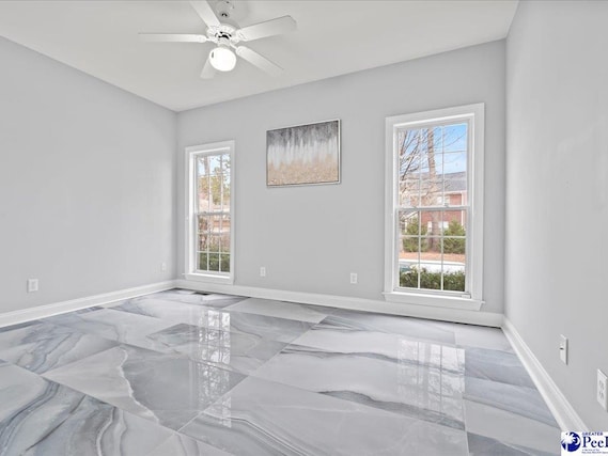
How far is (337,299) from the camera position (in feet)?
12.4

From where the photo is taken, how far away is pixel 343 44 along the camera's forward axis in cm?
313

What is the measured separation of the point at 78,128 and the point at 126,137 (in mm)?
611

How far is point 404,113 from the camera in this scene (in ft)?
11.4

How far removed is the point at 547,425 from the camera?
5.21ft

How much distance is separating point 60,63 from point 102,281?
254 cm

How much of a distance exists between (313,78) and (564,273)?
3225mm

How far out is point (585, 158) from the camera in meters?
1.46

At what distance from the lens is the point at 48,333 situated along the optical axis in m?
2.71

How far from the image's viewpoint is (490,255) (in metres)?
3.16

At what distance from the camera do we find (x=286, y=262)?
13.4 feet

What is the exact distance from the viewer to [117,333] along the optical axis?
2.75 metres

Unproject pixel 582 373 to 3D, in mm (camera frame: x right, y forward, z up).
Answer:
(1247, 1458, -651)

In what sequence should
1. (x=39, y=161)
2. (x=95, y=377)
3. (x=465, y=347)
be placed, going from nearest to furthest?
(x=95, y=377)
(x=465, y=347)
(x=39, y=161)

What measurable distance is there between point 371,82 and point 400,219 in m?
1.60

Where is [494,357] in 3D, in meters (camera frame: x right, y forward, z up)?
(1.42, 2.40, -0.97)

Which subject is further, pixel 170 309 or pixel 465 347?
pixel 170 309

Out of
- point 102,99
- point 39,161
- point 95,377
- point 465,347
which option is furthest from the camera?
point 102,99

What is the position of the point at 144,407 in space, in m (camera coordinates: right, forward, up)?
(-0.86, 1.64, -0.96)

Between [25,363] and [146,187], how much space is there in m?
2.78

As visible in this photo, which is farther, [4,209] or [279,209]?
[279,209]

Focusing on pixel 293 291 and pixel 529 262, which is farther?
pixel 293 291

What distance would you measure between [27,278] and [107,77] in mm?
2476
